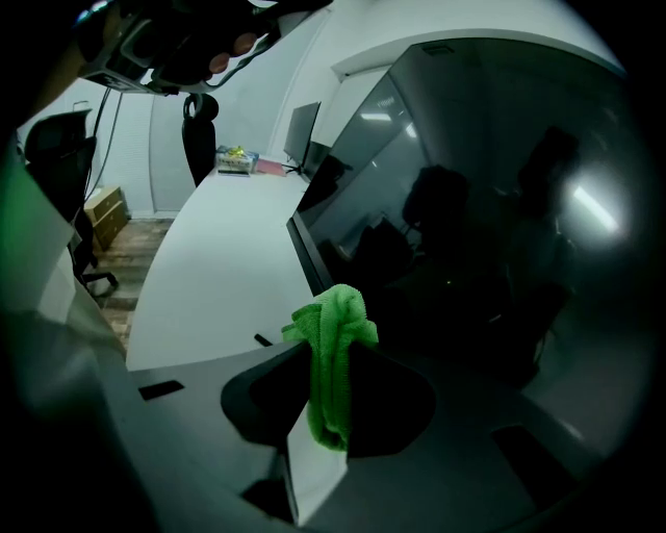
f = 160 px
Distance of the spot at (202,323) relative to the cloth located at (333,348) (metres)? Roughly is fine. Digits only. 0.23
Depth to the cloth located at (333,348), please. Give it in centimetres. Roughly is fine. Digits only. 9
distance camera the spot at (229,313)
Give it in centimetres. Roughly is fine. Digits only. 22
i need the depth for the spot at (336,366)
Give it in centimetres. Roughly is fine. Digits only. 9
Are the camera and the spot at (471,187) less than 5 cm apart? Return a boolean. False
